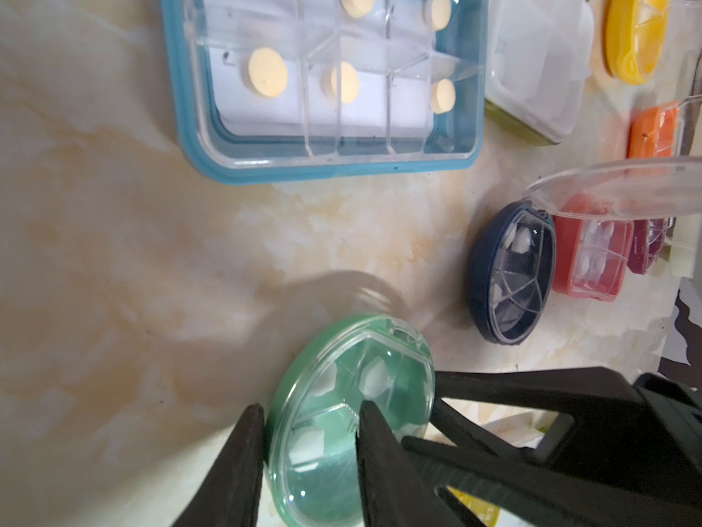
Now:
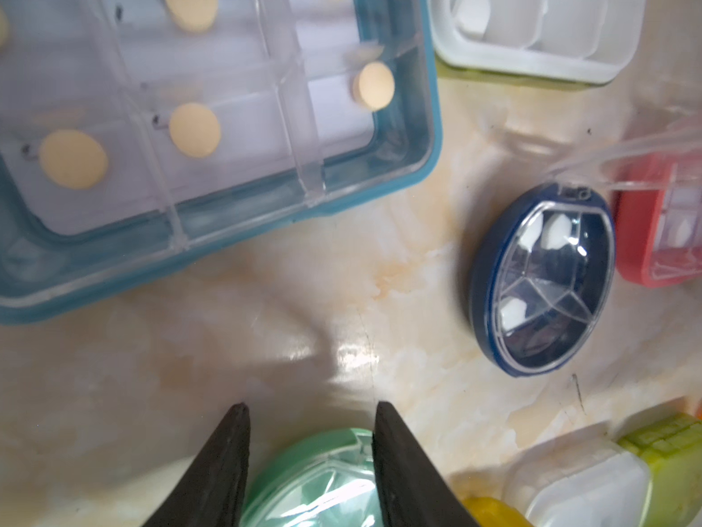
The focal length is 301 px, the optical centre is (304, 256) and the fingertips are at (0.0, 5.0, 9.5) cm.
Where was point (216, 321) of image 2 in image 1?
[307, 246]
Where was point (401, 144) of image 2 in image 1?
[451, 141]
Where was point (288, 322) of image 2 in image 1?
[353, 263]
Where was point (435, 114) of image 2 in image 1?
[480, 124]
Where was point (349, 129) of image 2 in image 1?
[419, 122]
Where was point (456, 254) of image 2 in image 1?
[462, 241]
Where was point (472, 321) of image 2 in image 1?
[470, 293]
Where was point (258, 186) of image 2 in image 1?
[365, 141]
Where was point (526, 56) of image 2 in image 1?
[522, 106]
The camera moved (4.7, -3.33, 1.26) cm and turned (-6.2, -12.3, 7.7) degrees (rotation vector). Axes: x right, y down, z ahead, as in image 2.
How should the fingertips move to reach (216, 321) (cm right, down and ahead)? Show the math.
Same point in image 1: (307, 246)
Lens distortion: small
Without the rotation = (307, 246) rotated by (6.2, 12.3, -7.7) degrees = (369, 208)
Parallax in x = 369 - 216 = 153 px
Pixels from centre = 369 - 304 = 65 px
Depth = (focal length × move right - pixels from centre × move ahead) / parallax = (301 × 4.7 - 65 × 1.26) / 153 = (1414.7 - 81.9) / 153 = 1332.8 / 153 = 8.7 cm
Right of the camera = (x - centre x) × depth / focal length = (216 - 304) × 8.7 / 301 = -2.5 cm
Down from the camera = (y - centre y) × depth / focal length = (321 - 256) × 8.7 / 301 = 1.9 cm
From the fingertips = (right, down, depth) - fingertips = (-2.5, 1.9, 8.7) - (0.0, 5.0, 9.5) = (-2.5, -3.1, -0.8) cm
Between the fingers? no
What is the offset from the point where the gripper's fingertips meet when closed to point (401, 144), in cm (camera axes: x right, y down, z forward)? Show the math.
Same point in image 1: (451, 141)
Lens distortion: small
Without the rotation = (451, 141) rotated by (6.2, 12.3, -7.7) degrees = (530, 54)
Parallax in x = 530 - 401 = 129 px
Pixels from centre = 530 - 304 = 226 px
Depth = (focal length × move right - pixels from centre × move ahead) / parallax = (301 × 4.7 - 226 × 1.26) / 129 = (1414.7 - 284.76) / 129 = 1129.94 / 129 = 8.8 cm
Right of the camera ≈ 2.8 cm
Down from the camera ≈ -3.0 cm
From the fingertips = (right, down, depth) - fingertips = (2.8, -3.0, 8.8) - (0.0, 5.0, 9.5) = (2.8, -8.0, -0.7) cm
Between the fingers? no
